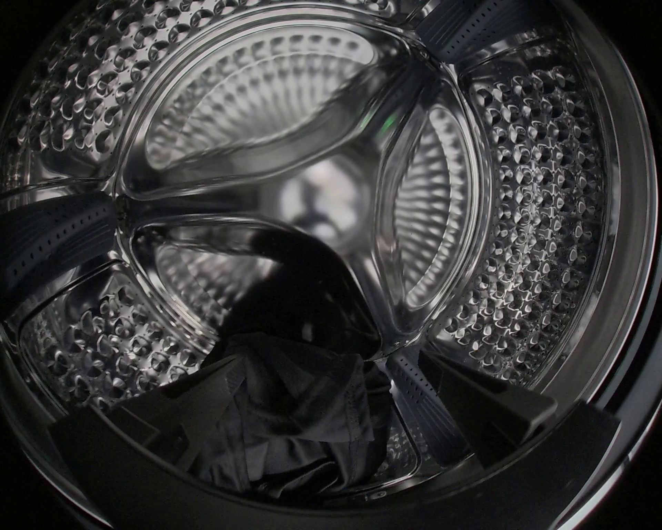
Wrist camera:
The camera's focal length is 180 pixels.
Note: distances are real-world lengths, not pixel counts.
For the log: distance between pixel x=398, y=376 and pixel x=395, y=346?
0.050 m.

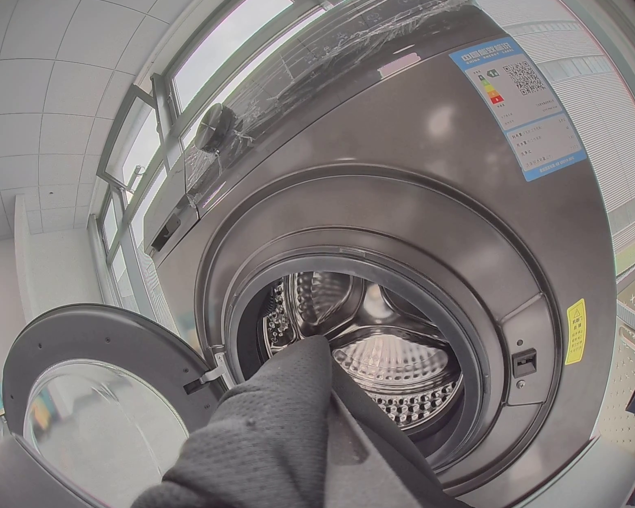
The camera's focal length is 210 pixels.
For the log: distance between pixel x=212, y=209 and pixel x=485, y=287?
0.283 m.

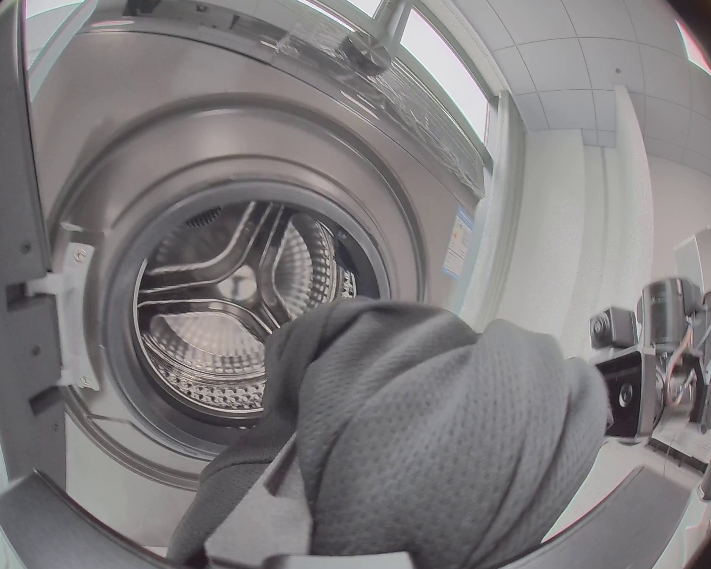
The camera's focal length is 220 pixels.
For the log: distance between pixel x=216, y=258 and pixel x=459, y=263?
0.454 m.

